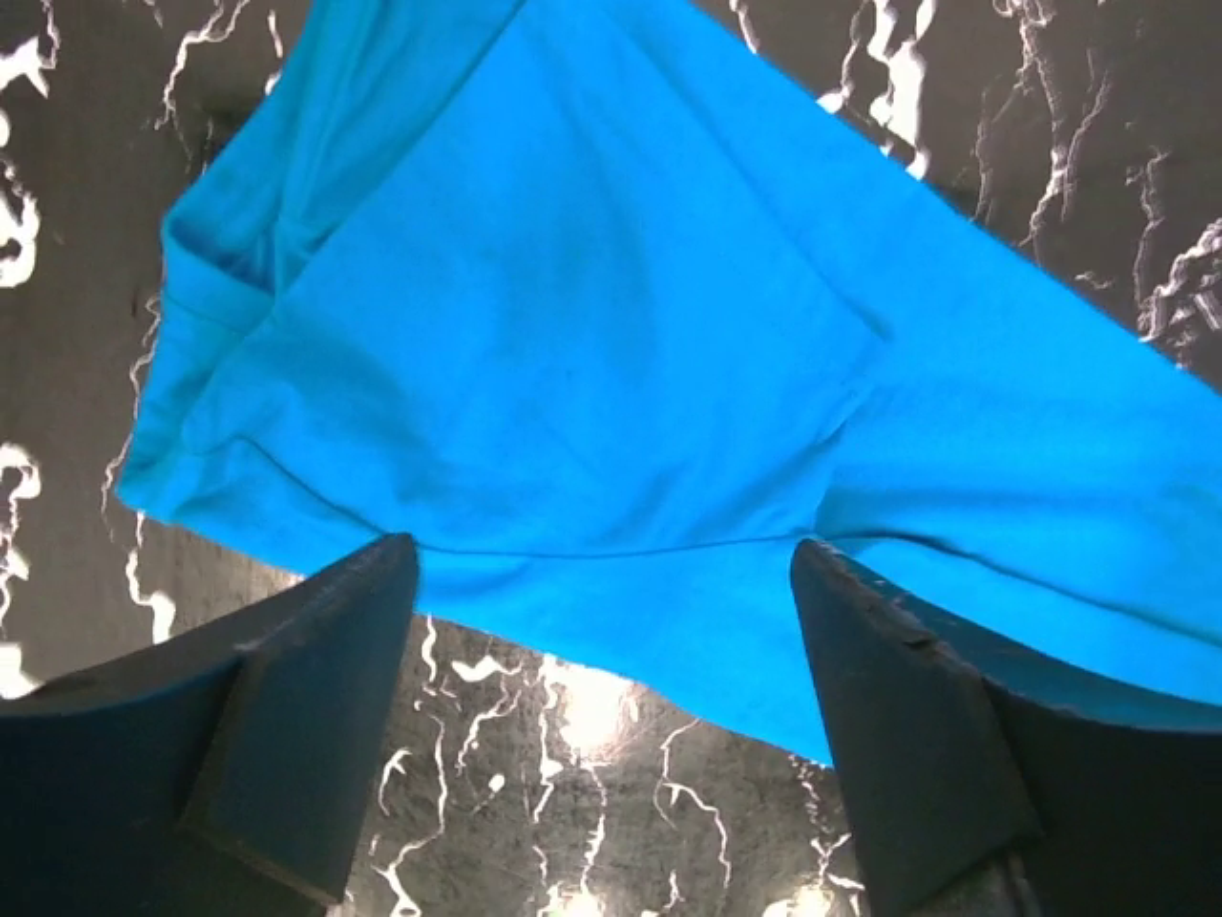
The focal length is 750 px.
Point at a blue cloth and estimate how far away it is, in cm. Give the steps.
Pixel: (541, 291)
Edges: (617, 672), (820, 109)
Apparent span = √((820 − 617)² + (672 − 109)²) = 598 px
Actual span ≈ 20.0 cm
Distance from the camera = focal length × actual span ÷ apparent span = 750 × 20.0 ÷ 598 = 25.1 cm
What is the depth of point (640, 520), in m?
0.253
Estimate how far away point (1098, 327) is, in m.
0.264
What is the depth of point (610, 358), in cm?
24.7
